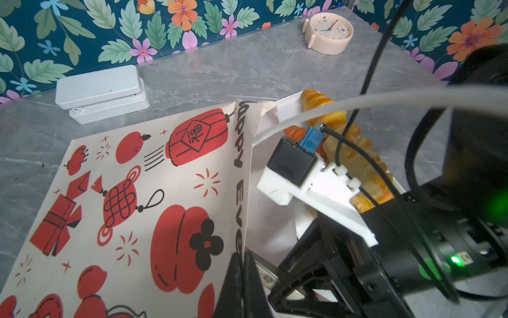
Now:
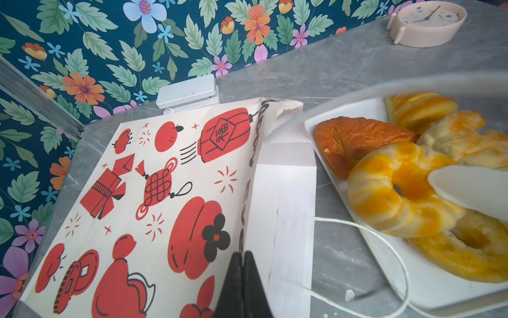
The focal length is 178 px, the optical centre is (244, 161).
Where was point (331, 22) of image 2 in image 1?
[257, 16]
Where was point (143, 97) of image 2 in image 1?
[29, 87]
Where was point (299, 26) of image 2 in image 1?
[228, 16]
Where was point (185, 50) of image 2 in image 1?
[90, 28]
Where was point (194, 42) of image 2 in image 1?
[101, 19]
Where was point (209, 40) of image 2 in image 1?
[123, 19]
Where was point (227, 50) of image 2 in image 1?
[149, 33]
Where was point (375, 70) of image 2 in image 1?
[294, 72]
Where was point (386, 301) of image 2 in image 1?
hidden
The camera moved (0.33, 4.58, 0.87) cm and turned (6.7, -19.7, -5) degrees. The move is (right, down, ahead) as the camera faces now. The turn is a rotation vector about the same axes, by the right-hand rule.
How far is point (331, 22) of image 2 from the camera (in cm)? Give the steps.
Match in image 1: (257, 16)
Lens distortion: small, but non-square pixels can throw off triangulation
Estimated depth: about 51.4 cm
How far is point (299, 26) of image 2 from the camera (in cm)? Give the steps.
Match in image 1: (228, 16)
Lens distortion: small, but non-square pixels can throw off triangulation
Estimated depth: about 50.2 cm
